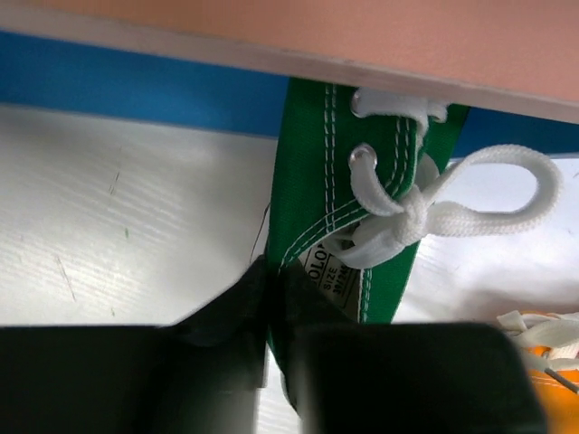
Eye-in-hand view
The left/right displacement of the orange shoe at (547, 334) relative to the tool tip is 4.8 in to the right.
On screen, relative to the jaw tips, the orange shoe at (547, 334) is lower.
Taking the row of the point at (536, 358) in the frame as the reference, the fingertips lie above it.
